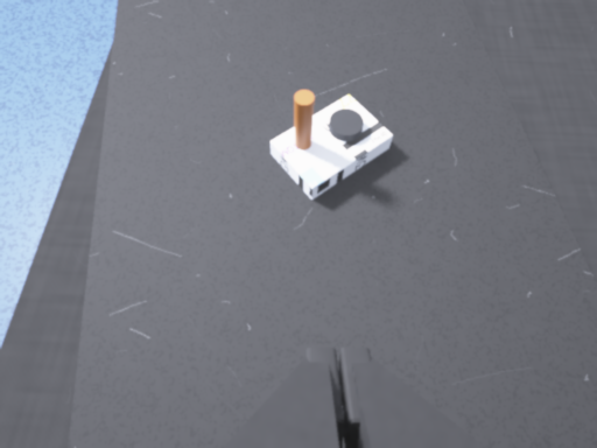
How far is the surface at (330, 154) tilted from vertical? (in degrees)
90
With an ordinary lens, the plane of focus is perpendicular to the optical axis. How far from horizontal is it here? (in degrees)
26
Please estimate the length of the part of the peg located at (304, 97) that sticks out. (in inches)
1.5
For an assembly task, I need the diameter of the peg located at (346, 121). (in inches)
0.8
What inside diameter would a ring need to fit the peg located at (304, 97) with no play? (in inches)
0.4
